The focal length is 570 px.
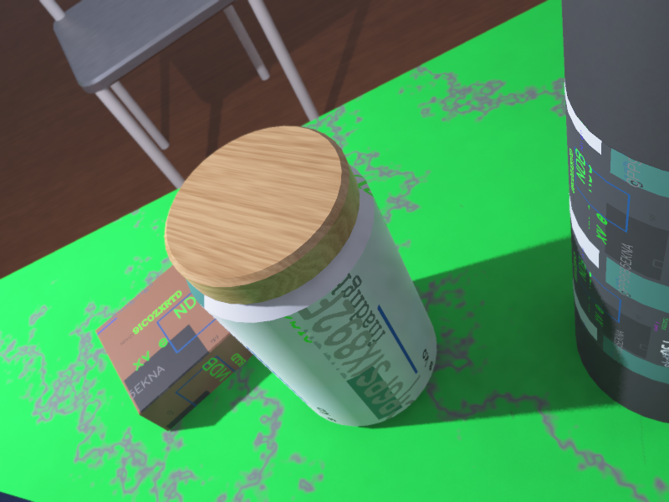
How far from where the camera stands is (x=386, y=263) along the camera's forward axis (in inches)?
8.13

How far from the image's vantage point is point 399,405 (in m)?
0.258

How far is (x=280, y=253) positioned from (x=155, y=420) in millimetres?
170

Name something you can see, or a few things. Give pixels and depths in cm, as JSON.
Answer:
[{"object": "box", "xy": [169, 350], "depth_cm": 30.4}]

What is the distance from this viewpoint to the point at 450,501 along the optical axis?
0.789 feet

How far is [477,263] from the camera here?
30.1cm

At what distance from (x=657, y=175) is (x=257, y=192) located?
0.118m

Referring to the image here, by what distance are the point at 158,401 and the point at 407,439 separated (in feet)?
0.418

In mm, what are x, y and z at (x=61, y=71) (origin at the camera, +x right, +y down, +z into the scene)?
(-1117, -734, 2328)

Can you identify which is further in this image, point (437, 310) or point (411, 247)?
point (411, 247)

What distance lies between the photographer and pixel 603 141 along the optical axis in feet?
0.435

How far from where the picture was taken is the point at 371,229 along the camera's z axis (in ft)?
0.631

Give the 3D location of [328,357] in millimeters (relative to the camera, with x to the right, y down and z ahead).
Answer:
(-2, 39, 210)

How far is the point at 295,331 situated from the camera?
0.632ft

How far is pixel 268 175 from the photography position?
0.196 m

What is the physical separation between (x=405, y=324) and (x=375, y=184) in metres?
0.147

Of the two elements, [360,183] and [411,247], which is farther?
[411,247]

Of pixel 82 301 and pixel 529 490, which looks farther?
pixel 82 301
